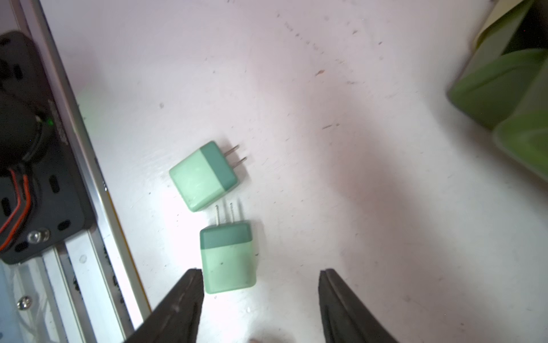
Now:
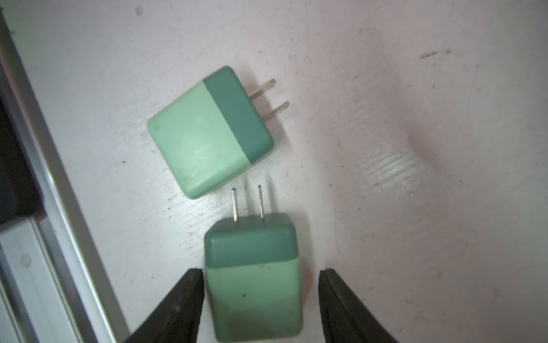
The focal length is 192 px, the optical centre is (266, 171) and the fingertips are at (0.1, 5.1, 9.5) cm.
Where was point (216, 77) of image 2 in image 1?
[206, 146]
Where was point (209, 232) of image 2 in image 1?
[202, 230]
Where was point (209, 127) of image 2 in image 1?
[202, 173]
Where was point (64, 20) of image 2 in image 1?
[117, 111]
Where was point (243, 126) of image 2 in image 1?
[221, 172]
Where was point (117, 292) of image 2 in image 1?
[141, 277]
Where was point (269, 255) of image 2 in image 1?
[235, 240]
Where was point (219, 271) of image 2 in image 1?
[208, 250]
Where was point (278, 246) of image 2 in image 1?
[241, 235]
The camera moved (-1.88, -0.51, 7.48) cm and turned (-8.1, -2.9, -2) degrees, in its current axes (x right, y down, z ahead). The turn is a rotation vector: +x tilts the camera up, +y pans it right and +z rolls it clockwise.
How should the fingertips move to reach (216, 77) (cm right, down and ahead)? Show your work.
Match in image 1: (206, 146)
Lens distortion: small
Without the rotation = (206, 146) rotated by (8.1, 2.9, 2) degrees = (216, 116)
Shift in y = 116 − 77 = 39 px
Pixels from centre = 116 − 171 = -55 px
Depth = (focal length × move down − pixels from centre × move ahead) / shift = (192 × (-0.51) − (-55) × 7.48) / 39 = (-97.92 − (-411.4)) / 39 = 313.48 / 39 = 8.0 cm
Right of the camera ≈ -2.1 cm
Down from the camera ≈ -3.7 cm
From the fingertips = (right, down, depth) − fingertips = (-2.1, -3.7, 8.0) − (0.1, 5.1, 9.5) = (-2.2, -8.8, -1.5) cm
Is that point where the fingertips would close? no
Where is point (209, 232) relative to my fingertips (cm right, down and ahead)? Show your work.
Match in image 1: (202, 230)
Lens distortion: small, but non-square pixels can throw off triangulation
Depth by eye ≈ 8.2 cm
Right of the camera = (x − centre x) × depth / focal length = (209 − 266) × 8.2 / 192 = -2.4 cm
Down from the camera = (y − centre y) × depth / focal length = (232 − 171) × 8.2 / 192 = 2.6 cm
From the fingertips = (right, down, depth) − fingertips = (-2.4, 2.6, 8.2) − (0.1, 5.1, 9.5) = (-2.5, -2.5, -1.3) cm
Is that point where the fingertips would close? no
